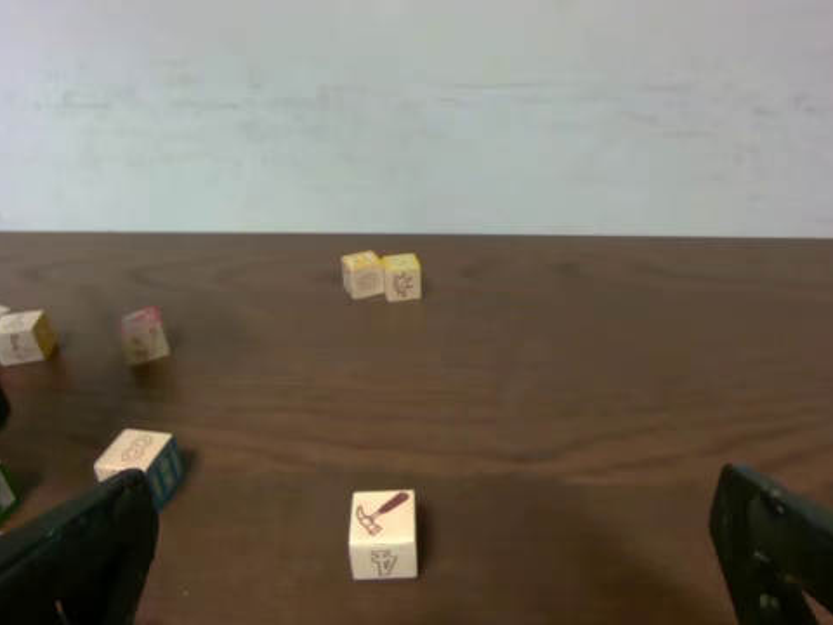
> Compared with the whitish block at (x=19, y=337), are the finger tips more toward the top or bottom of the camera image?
bottom
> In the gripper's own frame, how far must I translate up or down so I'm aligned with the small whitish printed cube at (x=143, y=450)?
down by 11.9 cm
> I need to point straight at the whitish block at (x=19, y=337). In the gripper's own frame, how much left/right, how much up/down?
left by 29.6 cm, then down by 11.6 cm
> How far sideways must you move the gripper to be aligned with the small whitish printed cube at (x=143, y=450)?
left by 14.8 cm
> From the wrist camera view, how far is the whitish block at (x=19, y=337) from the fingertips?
42.9 cm
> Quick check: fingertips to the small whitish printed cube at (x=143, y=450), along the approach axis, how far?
16.6 cm
